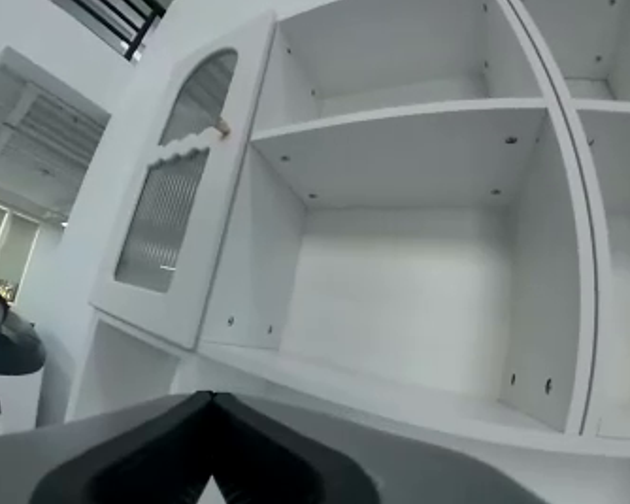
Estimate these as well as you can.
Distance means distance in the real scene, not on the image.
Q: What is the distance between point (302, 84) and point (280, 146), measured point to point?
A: 27.6 cm.
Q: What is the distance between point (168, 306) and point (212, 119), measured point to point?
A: 32.9 cm.
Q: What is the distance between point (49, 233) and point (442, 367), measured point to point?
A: 679.3 cm.
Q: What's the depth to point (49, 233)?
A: 423.5 cm.
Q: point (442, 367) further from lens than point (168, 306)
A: Yep.
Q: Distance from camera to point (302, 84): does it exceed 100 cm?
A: Nope.
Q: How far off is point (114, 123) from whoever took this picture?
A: 128.0 cm.
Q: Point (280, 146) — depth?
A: 42.0 cm.
